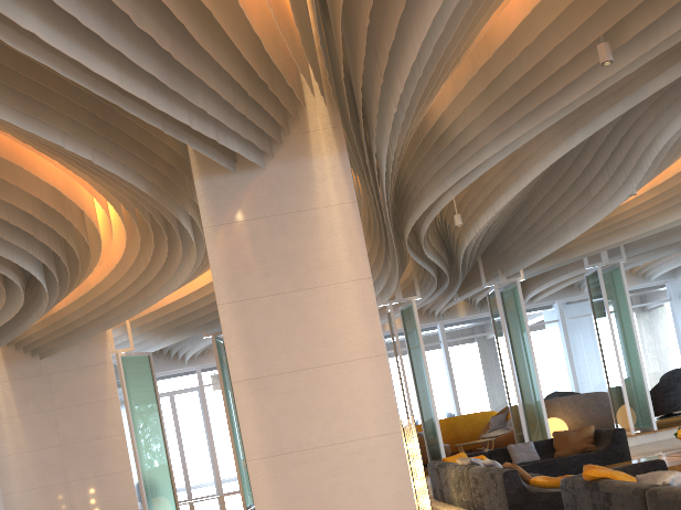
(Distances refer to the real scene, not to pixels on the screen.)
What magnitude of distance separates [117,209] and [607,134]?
5.12 m

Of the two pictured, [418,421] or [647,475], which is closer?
[647,475]

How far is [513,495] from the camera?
1015 cm

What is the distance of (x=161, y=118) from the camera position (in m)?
6.58

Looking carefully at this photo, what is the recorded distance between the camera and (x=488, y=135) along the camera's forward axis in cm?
881

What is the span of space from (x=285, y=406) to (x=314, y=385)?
281 mm

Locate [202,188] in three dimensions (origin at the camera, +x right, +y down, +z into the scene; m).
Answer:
(-1.10, -0.52, 7.87)

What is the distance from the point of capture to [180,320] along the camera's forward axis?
17385 millimetres

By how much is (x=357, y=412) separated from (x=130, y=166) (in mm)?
2560

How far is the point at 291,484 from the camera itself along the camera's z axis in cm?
749

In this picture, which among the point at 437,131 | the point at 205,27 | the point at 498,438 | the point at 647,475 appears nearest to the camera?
the point at 205,27

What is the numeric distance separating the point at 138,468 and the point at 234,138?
11.0 meters

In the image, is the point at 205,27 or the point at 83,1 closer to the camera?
the point at 83,1

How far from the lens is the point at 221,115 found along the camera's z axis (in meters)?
6.89

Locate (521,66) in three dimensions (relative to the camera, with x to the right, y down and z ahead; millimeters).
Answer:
(1378, -1418, 7735)

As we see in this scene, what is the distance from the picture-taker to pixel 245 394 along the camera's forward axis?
24.9 ft

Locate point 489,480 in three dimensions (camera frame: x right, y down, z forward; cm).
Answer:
(167, 251, 1076)

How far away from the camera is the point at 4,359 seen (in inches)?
672

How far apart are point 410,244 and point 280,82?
6.25 metres

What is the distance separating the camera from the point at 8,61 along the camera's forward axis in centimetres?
573

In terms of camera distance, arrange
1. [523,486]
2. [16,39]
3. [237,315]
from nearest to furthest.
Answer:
1. [16,39]
2. [237,315]
3. [523,486]

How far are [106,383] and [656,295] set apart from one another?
15429mm
